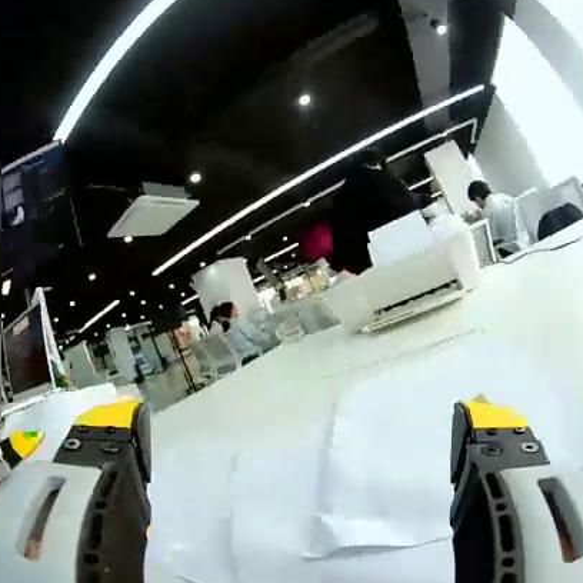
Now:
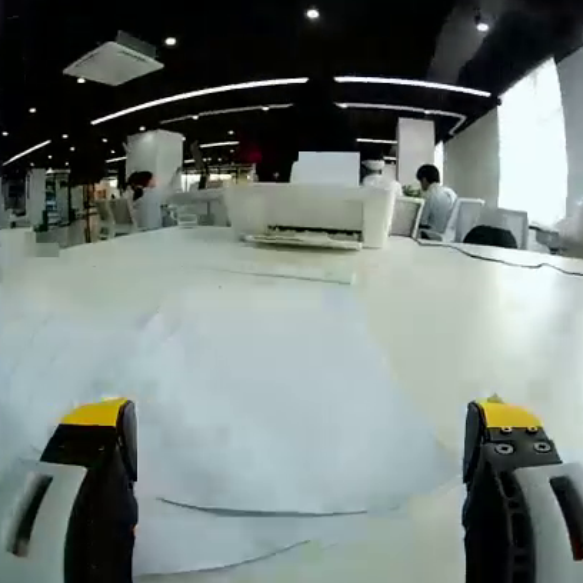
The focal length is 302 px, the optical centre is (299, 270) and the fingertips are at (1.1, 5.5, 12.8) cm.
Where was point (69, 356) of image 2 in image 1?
[278, 481]
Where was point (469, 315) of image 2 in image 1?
[580, 302]
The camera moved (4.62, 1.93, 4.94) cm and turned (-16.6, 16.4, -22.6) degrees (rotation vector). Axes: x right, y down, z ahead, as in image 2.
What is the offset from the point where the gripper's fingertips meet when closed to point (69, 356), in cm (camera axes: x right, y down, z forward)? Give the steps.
Match in image 1: (278, 481)
Lens distortion: too large to triangulate
Depth ≈ 18.3 cm
Right of the camera ≈ -18.6 cm
Down from the camera ≈ 7.0 cm
From the fingertips = (right, down, depth) − fingertips = (-18.6, 7.0, 18.3) − (1.1, 5.5, 12.8) = (-19.7, 1.5, 5.5) cm
Is that point where the fingertips would close? no
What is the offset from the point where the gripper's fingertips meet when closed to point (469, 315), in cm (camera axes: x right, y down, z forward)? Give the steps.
Match in image 1: (580, 302)
Lens distortion: too large to triangulate
Depth ≈ 30.3 cm
Right of the camera ≈ 19.4 cm
Down from the camera ≈ 5.1 cm
From the fingertips = (right, down, depth) − fingertips = (19.4, 5.1, 30.3) − (1.1, 5.5, 12.8) = (18.3, -0.4, 17.5) cm
Is that point where the fingertips would close? no
